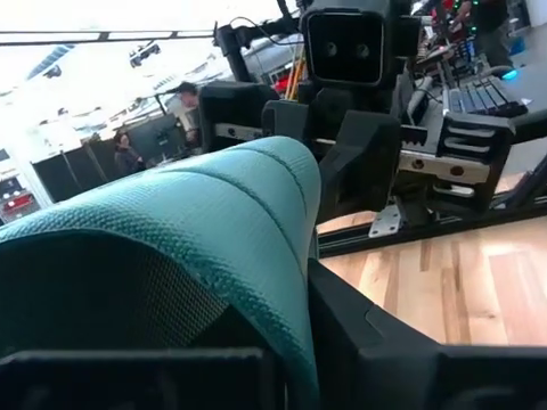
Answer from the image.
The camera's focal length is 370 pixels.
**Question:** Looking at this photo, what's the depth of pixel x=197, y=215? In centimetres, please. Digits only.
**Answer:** 6.8

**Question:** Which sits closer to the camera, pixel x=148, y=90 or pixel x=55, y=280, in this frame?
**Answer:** pixel x=55, y=280

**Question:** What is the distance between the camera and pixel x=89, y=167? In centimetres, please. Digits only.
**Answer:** 407.1

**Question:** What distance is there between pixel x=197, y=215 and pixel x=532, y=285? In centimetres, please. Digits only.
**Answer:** 48.1

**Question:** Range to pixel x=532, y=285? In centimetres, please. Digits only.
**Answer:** 42.6

